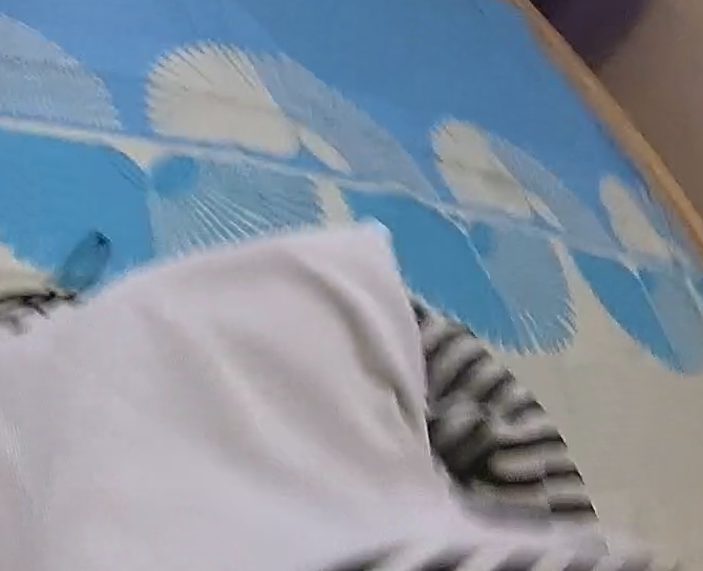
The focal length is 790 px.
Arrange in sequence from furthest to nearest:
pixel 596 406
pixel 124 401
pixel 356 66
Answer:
pixel 356 66, pixel 596 406, pixel 124 401

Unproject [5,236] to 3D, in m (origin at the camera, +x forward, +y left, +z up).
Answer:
(0.393, 0.185, 0.031)

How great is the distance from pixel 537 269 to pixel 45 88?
1.479 ft

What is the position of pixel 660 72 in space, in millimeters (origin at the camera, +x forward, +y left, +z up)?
(1440, -631, 435)

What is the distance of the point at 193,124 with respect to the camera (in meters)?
0.558

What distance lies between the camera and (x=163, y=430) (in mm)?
267

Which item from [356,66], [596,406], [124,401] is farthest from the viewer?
[356,66]

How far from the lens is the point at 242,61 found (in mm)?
661

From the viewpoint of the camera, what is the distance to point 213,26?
0.681m

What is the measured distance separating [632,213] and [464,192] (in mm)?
364

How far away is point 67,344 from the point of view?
0.276 meters

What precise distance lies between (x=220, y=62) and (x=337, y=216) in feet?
0.594

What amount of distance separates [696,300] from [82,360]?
2.768 ft

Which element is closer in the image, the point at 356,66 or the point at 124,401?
the point at 124,401

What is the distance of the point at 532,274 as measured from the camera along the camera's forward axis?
2.305 feet

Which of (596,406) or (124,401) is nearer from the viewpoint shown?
(124,401)

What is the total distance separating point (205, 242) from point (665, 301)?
0.604m

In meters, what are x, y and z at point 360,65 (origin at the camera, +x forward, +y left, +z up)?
(0.786, -0.016, 0.227)

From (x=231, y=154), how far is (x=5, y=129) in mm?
167

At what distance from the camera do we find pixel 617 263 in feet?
2.771

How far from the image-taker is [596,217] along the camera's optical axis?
35.21 inches

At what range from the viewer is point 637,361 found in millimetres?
727
